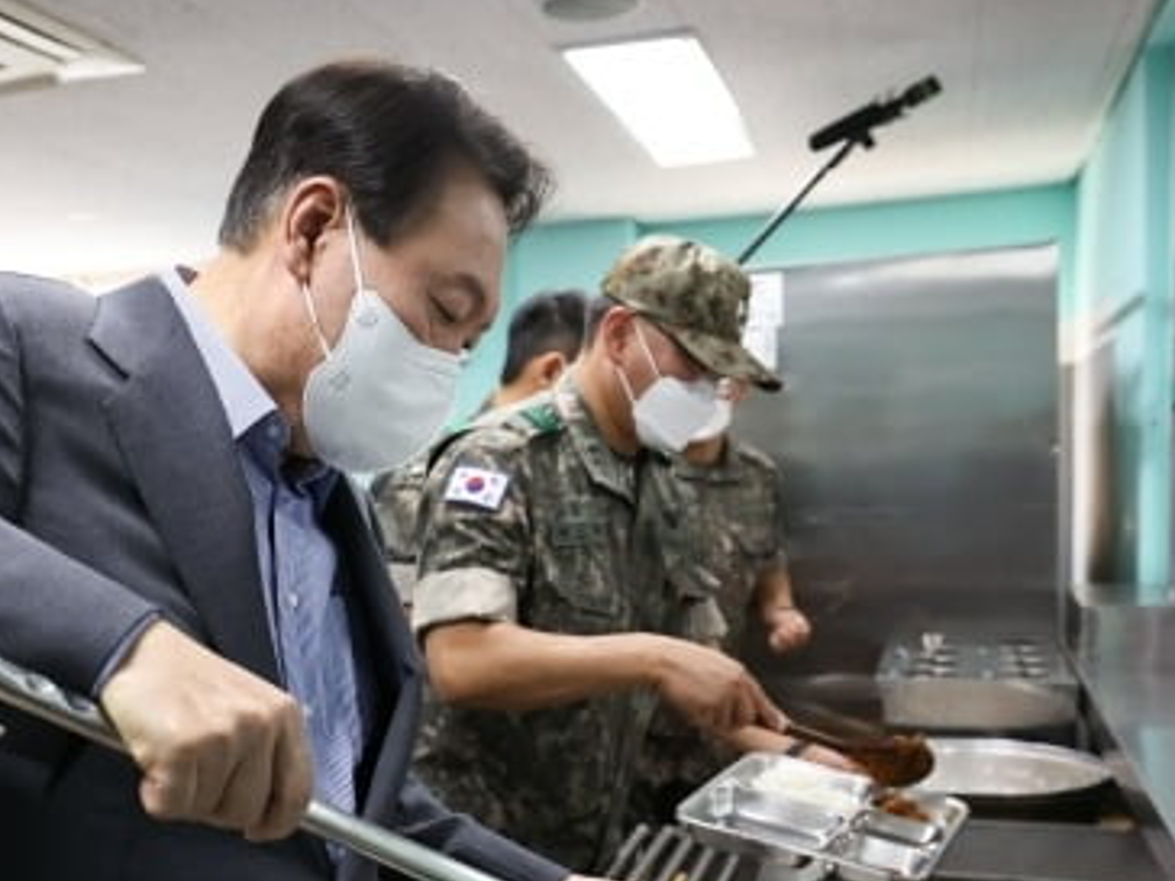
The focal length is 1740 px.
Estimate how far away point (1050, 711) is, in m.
2.295
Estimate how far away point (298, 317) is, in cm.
109.2
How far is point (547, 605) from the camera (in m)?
1.738
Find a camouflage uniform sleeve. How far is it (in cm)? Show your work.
Pixel: (476, 534)
Opposite edges: (459, 621), (492, 427)
Apparent span = √((492 − 459)² + (621 − 427)²) = 197 px
True span ≈ 18.6 cm
Depth = focal length × true span / apparent span = 1740 × 18.6 / 197 = 164.3 cm
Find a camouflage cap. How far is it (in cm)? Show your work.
Pixel: (692, 301)
Opposite edges: (631, 246), (779, 385)
Apparent span = √((779 − 631)² + (385 − 246)²) = 203 px
True span ≈ 20.6 cm
Depth = focal length × true span / apparent span = 1740 × 20.6 / 203 = 176.6 cm
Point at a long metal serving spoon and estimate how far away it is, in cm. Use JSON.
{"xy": [447, 876], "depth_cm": 84.8}
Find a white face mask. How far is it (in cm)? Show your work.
Pixel: (376, 385)
Opposite edges: (356, 224), (379, 469)
Apparent span = √((379 − 356)² + (469 − 224)²) = 246 px
True span ≈ 15.9 cm
Depth = focal length × true span / apparent span = 1740 × 15.9 / 246 = 112.5 cm
